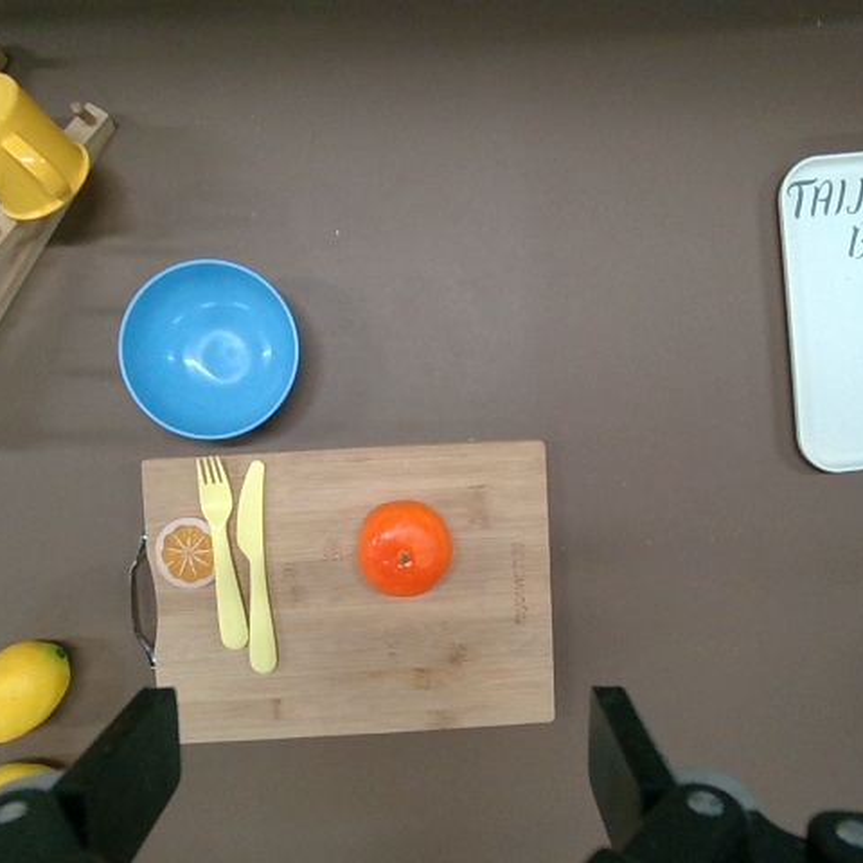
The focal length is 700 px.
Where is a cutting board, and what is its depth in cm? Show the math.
Position in the image: (450, 657)
Edges: (157, 600), (548, 582)
Apparent size = sqrt((548 - 157)^2 + (600 - 582)^2) = 391 px
Actual size ≈ 32.3 cm
Depth = focal length * actual size / apparent size = 700 * 32.3 / 391 = 57.8 cm
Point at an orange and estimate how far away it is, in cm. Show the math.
Position in the image: (407, 540)
Edges: (405, 500), (405, 596)
Apparent size = 596 - 500 = 96 px
Actual size ≈ 7.3 cm
Depth = focal length * actual size / apparent size = 700 * 7.3 / 96 = 53.2 cm
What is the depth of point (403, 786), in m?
0.599
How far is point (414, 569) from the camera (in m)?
0.523
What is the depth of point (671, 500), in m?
0.594
